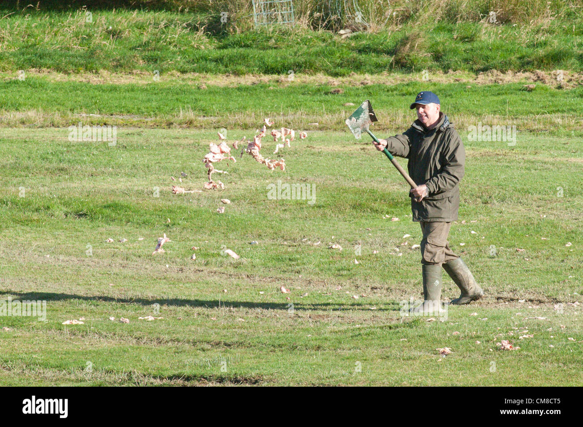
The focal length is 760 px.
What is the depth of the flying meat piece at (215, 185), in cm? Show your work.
Edges: (203, 185), (224, 185)
Physical size ≈ 38.6 cm
Size in pixels = 224 - 203 = 21 px
Depth = focal length · physical size / size in pixels = 760 · 38.6 / 21 = 1397.0 cm
